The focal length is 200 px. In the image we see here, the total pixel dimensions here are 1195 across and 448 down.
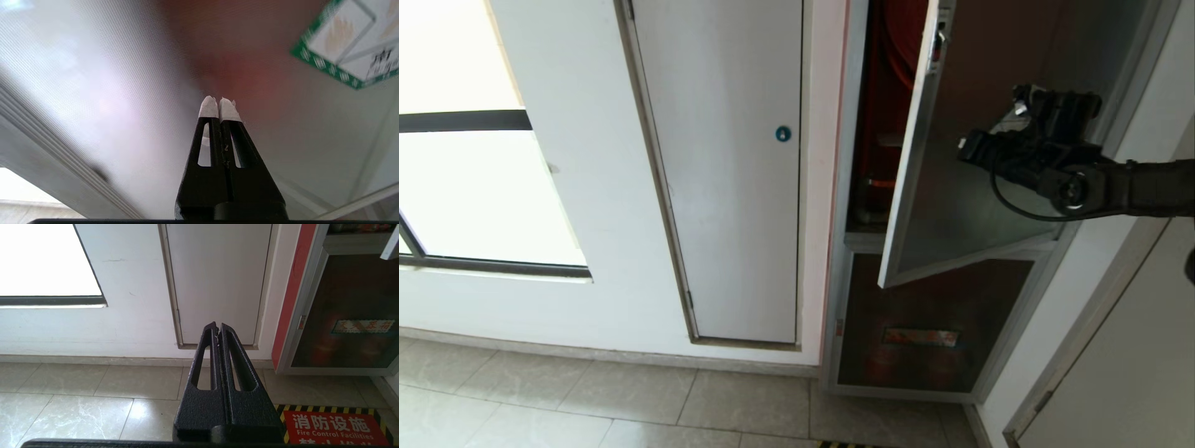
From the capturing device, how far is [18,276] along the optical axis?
1285mm

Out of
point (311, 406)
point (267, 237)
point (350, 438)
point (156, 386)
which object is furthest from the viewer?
point (156, 386)

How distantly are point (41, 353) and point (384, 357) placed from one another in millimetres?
2389

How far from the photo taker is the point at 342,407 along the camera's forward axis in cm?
125.1

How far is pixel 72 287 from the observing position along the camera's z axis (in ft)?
4.285

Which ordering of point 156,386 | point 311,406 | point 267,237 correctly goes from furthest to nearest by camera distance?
point 156,386
point 311,406
point 267,237

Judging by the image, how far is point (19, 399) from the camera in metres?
1.444

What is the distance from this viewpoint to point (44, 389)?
4.905 feet

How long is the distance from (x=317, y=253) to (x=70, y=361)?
1.826m

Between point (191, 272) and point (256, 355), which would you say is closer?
point (191, 272)

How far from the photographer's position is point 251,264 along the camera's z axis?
1076 millimetres

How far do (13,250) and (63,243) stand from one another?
333 millimetres

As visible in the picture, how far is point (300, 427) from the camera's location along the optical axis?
1.172 meters

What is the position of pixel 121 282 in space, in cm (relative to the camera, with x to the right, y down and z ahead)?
(-45.1, -32.4, 116.6)

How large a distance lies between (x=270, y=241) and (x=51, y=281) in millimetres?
1331

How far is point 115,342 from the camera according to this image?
1.492 metres

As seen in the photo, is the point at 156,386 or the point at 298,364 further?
the point at 156,386

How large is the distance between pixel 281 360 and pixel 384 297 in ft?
1.842

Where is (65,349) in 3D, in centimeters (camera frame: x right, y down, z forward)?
(-105.5, 9.2, 159.0)

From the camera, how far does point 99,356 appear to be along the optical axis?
5.250ft

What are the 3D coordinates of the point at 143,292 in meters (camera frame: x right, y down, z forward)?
(-0.332, -0.273, 1.197)

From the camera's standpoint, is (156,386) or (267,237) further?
(156,386)

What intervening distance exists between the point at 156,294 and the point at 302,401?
113.4cm
